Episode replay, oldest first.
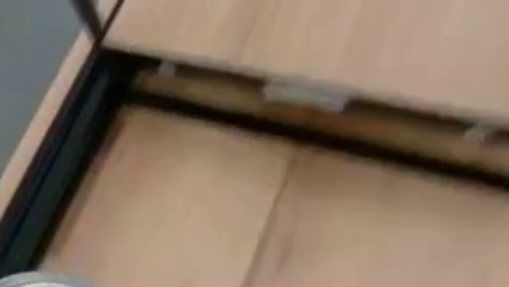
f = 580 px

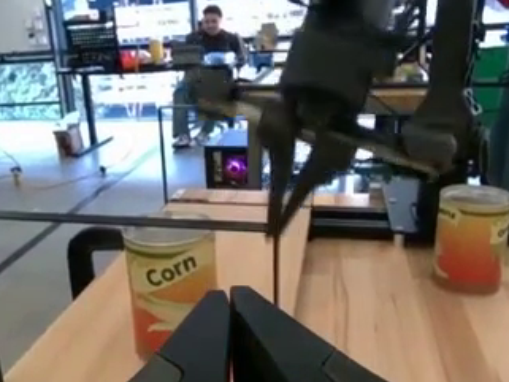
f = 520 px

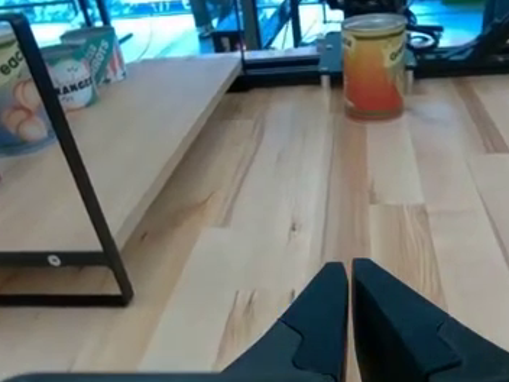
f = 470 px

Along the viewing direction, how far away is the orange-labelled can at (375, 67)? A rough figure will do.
~19in
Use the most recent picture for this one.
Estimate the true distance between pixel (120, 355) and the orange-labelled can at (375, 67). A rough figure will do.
~14in
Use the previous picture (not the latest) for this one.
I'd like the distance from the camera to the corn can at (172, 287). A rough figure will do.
~14in
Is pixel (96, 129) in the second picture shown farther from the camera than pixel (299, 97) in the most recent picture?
Yes
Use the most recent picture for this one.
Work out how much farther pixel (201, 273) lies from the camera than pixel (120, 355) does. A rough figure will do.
~2in
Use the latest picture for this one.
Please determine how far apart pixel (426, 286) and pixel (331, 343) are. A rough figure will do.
~10in
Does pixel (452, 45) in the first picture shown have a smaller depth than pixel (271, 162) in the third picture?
Yes
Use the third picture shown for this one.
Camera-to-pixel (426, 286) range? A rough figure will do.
~11in
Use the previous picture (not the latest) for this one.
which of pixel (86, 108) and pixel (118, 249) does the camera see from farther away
Pixel (86, 108)
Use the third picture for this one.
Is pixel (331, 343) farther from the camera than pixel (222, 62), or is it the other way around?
Pixel (222, 62)
